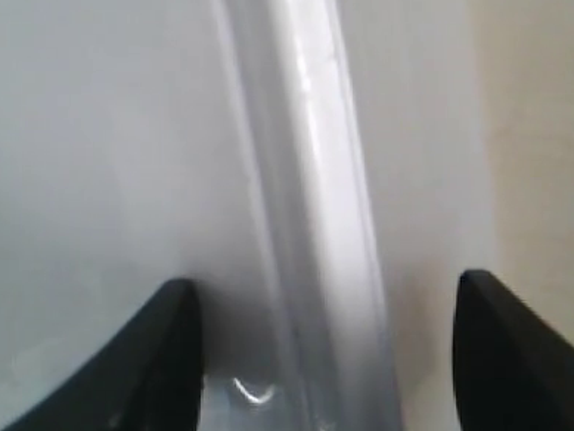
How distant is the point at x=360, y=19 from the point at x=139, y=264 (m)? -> I get 0.072 meters.
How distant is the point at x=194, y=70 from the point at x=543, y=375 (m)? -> I get 0.062 meters.
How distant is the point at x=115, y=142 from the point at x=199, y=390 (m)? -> I get 0.044 meters.
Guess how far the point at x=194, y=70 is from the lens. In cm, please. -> Looks like 10.5 centimeters.
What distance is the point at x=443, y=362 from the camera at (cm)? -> Depth: 17.0 centimeters.
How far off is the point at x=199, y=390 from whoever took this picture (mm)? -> Approximately 128 millimeters.
